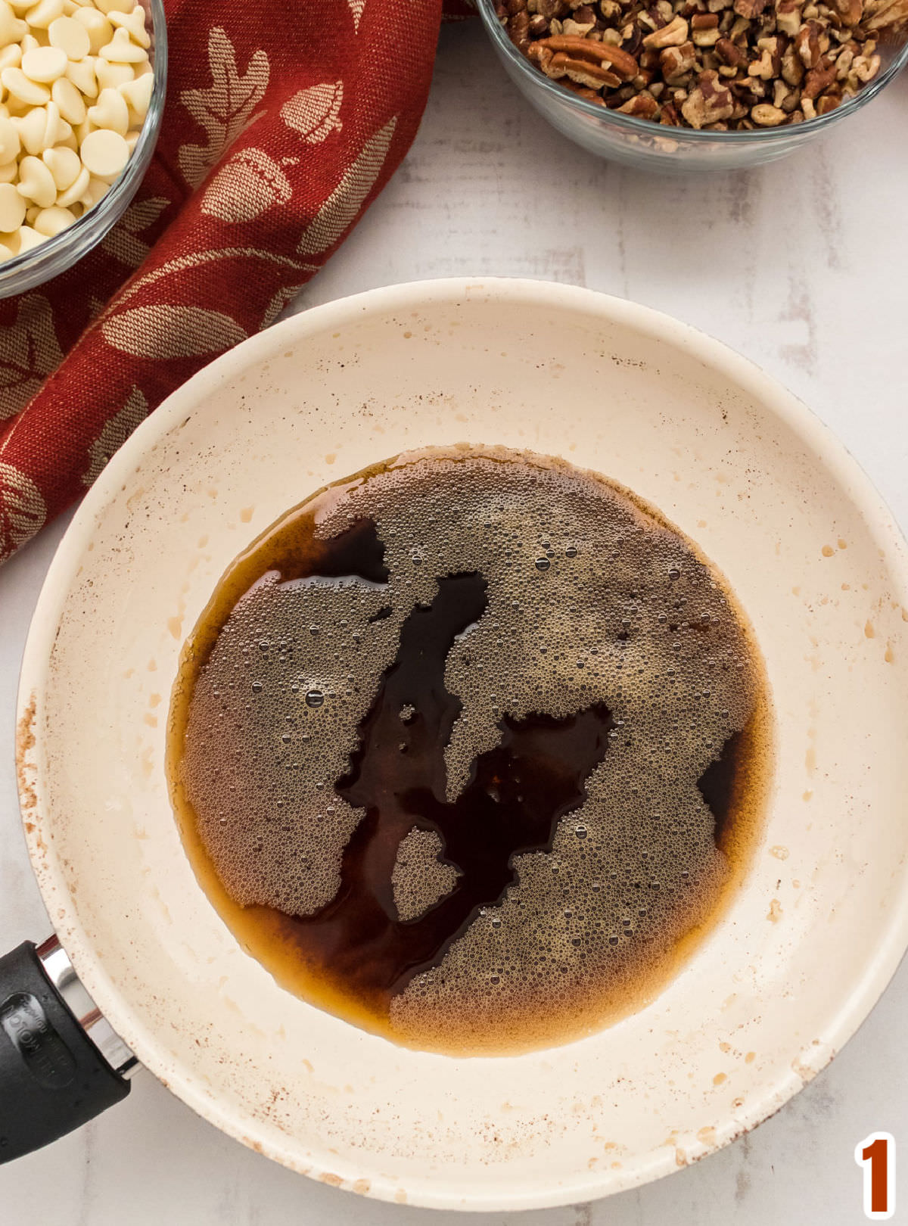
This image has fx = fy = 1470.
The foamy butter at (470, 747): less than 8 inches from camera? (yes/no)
No.
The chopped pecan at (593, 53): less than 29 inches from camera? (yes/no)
Yes.
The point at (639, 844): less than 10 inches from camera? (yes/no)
No.
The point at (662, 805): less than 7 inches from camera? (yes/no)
No.
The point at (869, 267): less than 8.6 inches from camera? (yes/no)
No.
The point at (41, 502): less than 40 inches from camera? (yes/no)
Yes.
